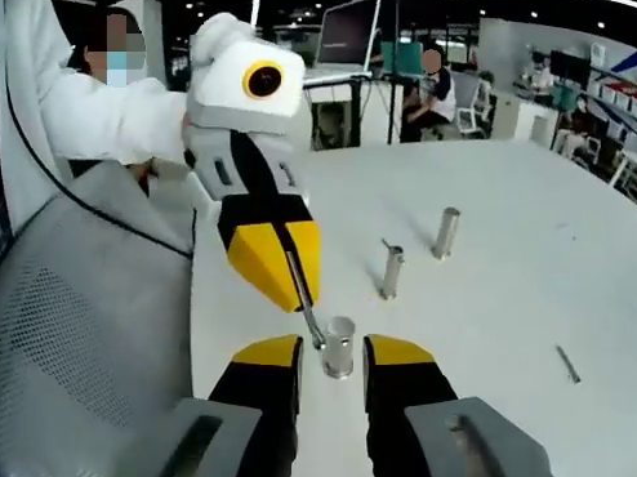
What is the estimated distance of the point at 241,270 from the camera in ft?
0.438

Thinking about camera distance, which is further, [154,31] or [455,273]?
[154,31]

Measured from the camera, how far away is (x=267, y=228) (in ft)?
0.448

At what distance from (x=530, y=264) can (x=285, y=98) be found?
1.200 ft

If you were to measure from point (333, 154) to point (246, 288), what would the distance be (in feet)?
1.376

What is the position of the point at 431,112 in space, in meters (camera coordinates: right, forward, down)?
(0.981, 2.048, -1.069)

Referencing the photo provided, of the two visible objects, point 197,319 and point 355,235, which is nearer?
point 197,319

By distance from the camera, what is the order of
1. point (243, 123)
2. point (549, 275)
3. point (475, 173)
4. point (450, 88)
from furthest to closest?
point (450, 88)
point (475, 173)
point (549, 275)
point (243, 123)

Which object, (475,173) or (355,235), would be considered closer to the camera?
(355,235)

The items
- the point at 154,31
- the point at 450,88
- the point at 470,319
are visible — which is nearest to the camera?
the point at 470,319

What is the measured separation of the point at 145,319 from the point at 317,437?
0.200 meters

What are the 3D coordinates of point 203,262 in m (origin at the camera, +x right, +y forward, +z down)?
(-0.146, 0.327, 0.032)

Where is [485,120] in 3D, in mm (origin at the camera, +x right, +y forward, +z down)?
(2083, 2715, -1419)

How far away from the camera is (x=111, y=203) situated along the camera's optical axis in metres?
0.242

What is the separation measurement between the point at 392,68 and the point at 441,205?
1603 millimetres

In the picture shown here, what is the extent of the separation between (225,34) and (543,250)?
0.469 meters

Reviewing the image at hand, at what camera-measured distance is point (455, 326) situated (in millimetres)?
240

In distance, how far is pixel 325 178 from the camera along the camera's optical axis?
505 mm

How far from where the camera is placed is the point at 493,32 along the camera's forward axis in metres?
3.467

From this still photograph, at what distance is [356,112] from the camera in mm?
882

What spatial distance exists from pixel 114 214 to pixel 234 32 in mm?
228

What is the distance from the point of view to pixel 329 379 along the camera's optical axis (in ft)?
0.685

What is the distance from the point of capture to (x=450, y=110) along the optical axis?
2022 millimetres
